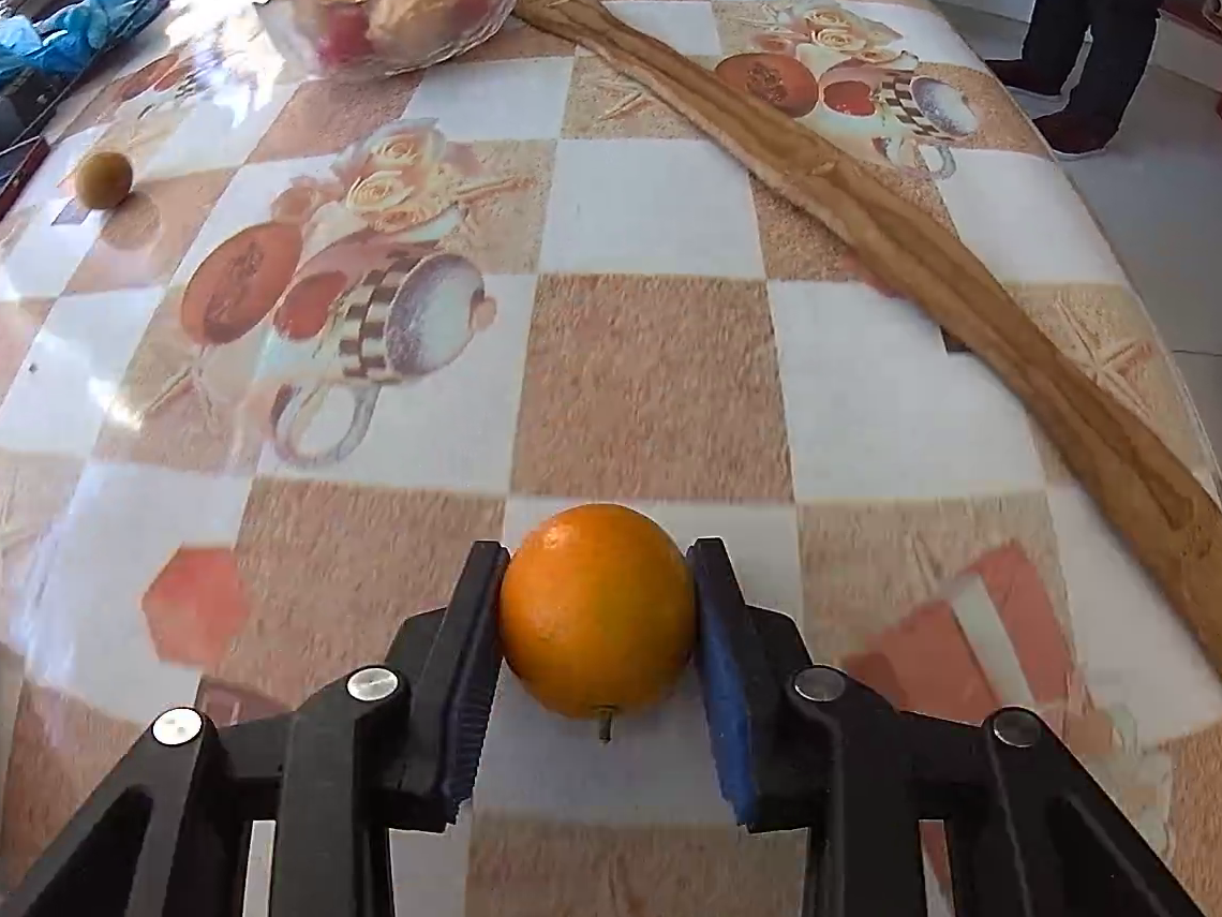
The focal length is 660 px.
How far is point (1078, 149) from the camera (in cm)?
111.1
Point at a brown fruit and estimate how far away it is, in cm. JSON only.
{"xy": [105, 176], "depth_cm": 20.5}
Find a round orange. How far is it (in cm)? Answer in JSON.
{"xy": [599, 617], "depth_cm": 9.0}
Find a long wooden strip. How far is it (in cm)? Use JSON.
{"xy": [1147, 496], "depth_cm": 11.4}
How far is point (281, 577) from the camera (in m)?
0.130
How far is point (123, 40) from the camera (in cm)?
34.0
